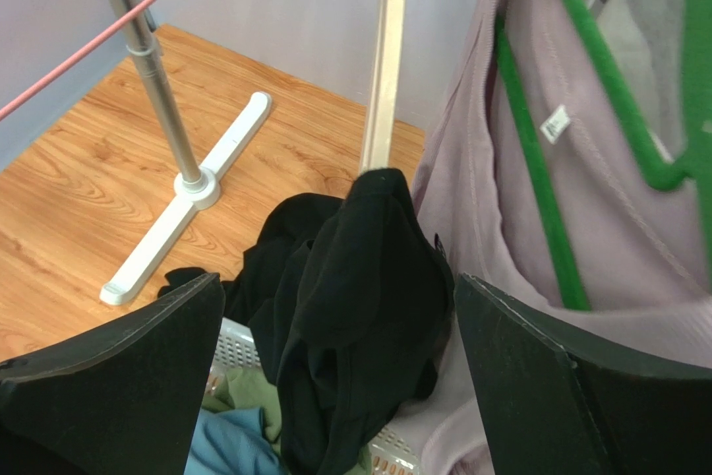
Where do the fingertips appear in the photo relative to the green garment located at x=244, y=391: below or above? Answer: Above
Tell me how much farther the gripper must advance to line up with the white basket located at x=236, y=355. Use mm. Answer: Approximately 99 millimeters
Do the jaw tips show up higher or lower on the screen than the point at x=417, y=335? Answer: Higher
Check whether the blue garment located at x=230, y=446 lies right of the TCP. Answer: Nope
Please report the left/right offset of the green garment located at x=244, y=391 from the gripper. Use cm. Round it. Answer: Left by 9 centimeters
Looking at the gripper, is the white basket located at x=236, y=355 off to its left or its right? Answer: Left
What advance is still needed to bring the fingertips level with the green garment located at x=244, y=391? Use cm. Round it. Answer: Approximately 7 centimeters
